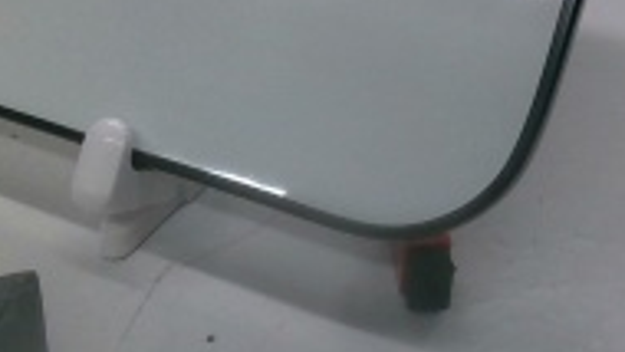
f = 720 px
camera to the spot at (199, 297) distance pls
0.17 metres
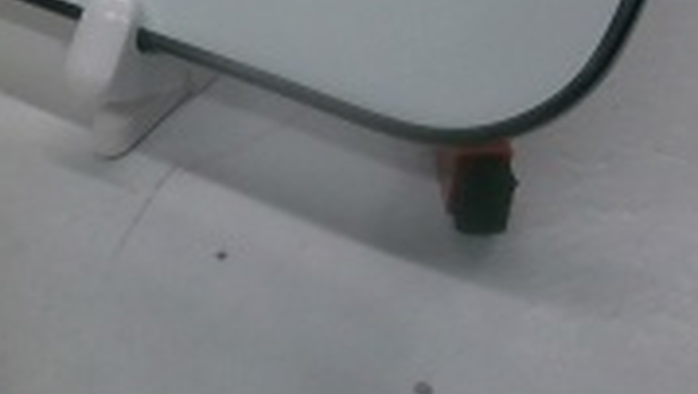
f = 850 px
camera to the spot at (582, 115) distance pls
0.20 metres
